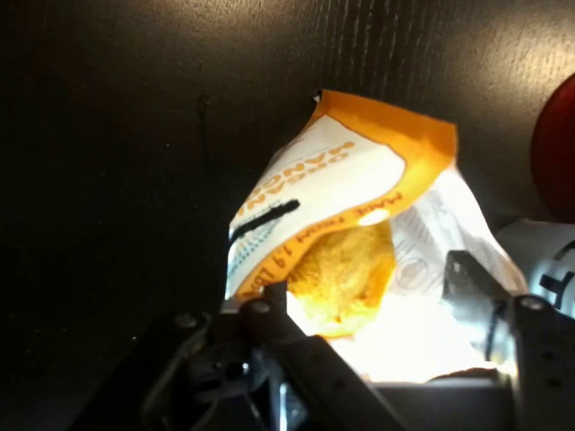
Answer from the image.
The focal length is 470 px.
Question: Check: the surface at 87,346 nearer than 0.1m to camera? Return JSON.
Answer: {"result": false}

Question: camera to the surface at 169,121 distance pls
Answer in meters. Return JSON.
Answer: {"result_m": 0.301}

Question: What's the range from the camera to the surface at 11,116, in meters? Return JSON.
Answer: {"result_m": 0.295}

